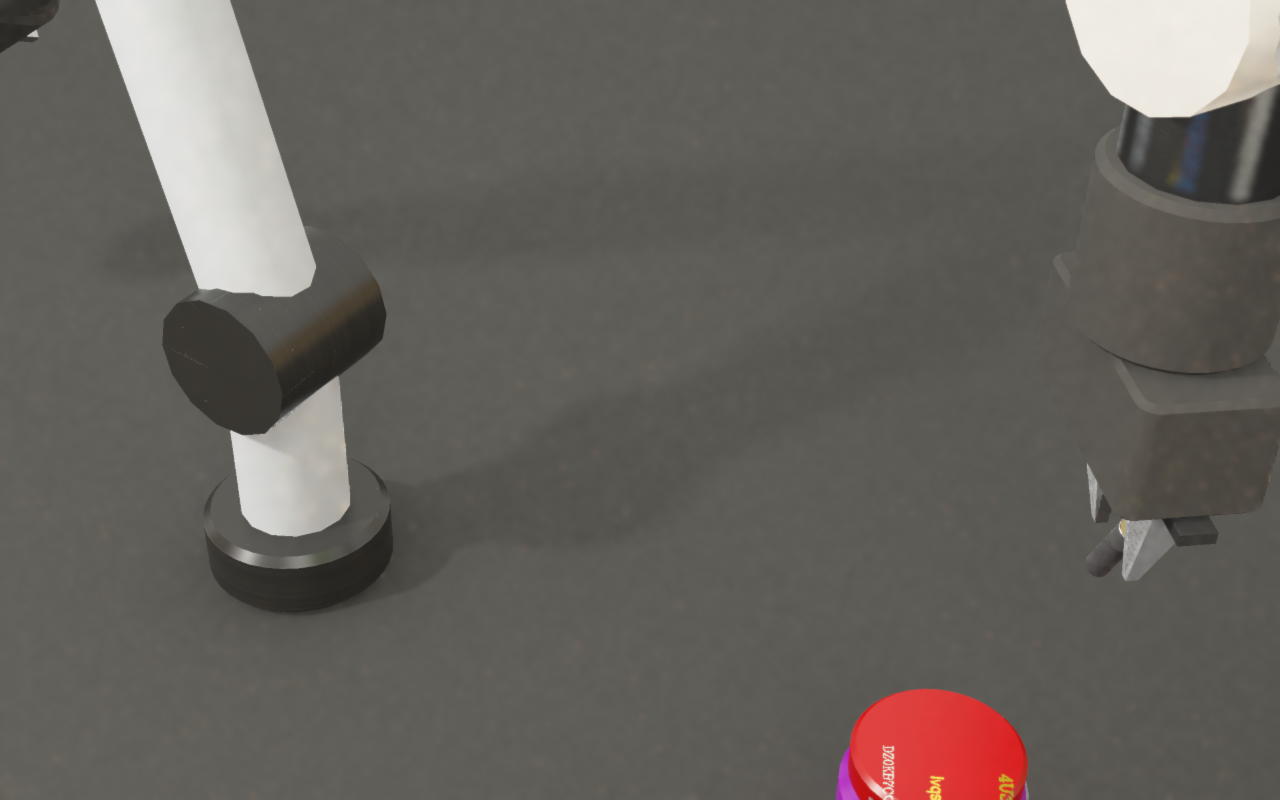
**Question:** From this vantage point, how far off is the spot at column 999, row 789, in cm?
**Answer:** Approx. 66.4 cm

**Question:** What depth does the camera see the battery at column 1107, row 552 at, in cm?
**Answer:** Approx. 73.1 cm

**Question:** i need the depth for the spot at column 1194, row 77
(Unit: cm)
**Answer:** Approx. 56.6 cm

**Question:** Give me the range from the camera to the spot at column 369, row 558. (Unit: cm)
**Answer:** Approx. 88.6 cm

